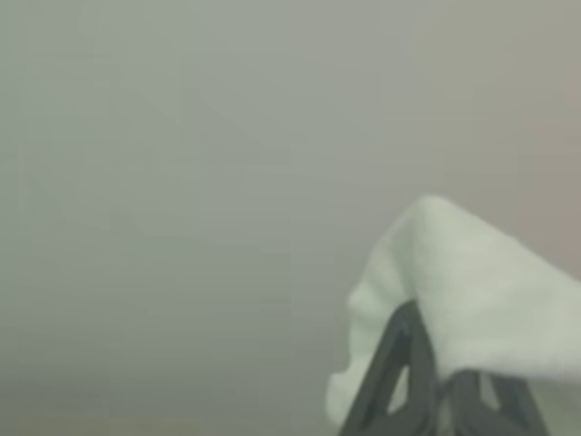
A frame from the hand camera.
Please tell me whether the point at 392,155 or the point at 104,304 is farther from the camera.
The point at 104,304
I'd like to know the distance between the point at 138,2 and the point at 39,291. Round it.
18cm
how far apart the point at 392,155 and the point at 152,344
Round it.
19cm
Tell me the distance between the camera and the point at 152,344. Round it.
44cm
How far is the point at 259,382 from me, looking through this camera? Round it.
44cm
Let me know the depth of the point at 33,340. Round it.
45cm
